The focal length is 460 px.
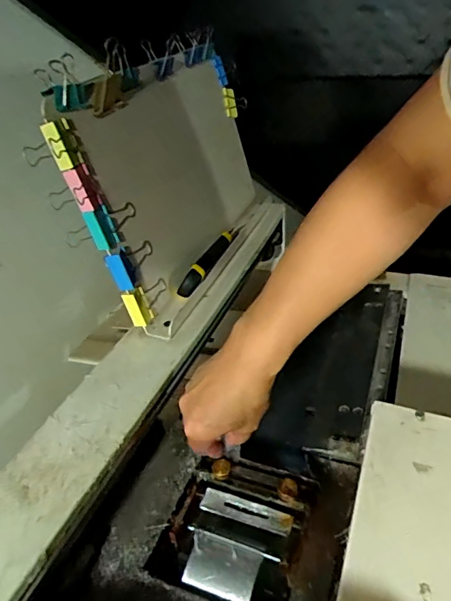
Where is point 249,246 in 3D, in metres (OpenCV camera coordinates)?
(0.035, -0.078, 0.655)

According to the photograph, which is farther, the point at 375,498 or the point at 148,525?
the point at 148,525

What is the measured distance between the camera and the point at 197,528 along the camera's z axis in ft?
1.363

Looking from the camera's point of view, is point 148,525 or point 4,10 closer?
point 148,525

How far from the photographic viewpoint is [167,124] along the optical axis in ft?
1.862

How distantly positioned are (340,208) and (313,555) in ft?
0.969

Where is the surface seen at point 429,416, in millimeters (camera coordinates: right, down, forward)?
(167, 95, 374)

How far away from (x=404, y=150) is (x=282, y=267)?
116 millimetres

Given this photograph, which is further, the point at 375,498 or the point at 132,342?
the point at 132,342

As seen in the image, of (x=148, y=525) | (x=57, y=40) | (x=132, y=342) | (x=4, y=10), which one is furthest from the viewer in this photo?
(x=57, y=40)

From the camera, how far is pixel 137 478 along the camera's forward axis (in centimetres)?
47.5

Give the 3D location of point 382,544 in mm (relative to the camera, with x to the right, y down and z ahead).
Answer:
(100, 156, 293)

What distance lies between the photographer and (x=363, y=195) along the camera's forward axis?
315mm

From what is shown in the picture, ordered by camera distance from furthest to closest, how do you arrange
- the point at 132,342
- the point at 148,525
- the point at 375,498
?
1. the point at 132,342
2. the point at 148,525
3. the point at 375,498

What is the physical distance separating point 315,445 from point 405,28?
0.538 m

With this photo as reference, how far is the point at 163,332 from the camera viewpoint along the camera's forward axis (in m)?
0.507

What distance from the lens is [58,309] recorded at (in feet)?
2.751

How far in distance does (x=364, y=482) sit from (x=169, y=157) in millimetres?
463

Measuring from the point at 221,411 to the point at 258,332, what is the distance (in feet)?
0.236

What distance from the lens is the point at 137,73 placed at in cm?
51.7

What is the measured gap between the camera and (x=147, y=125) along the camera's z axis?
0.536 meters

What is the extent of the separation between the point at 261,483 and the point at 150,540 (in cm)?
11.8

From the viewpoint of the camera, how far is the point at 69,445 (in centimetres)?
38.8
